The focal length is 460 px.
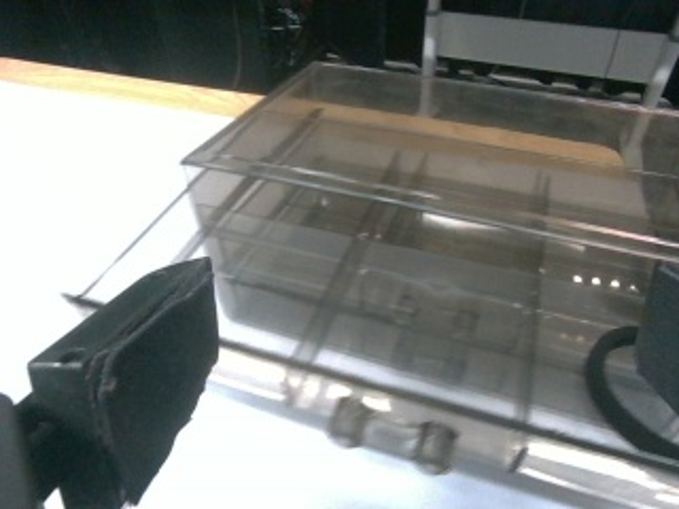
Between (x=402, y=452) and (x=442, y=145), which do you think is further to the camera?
(x=442, y=145)

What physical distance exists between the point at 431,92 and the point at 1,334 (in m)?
0.279

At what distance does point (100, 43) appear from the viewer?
1490 mm

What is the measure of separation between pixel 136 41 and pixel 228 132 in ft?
5.154

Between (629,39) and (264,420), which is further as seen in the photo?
(629,39)

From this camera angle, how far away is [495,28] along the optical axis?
4.882ft

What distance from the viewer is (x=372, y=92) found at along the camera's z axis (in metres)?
0.280

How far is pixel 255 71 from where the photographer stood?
5.367 feet

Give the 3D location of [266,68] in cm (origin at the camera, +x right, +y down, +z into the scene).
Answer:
(-25.5, -65.7, 165.5)

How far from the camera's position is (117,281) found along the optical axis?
166 mm

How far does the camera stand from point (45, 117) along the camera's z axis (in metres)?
0.474

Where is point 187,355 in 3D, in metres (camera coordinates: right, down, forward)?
(-0.025, 0.017, 0.079)

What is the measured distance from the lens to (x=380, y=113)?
0.284 metres

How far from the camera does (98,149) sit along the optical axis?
1.387 feet

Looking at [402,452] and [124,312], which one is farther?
[402,452]

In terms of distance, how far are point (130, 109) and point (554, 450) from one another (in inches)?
19.37

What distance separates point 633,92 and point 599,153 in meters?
2.024

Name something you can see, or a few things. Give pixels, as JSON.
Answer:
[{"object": "box", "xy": [482, 244]}]
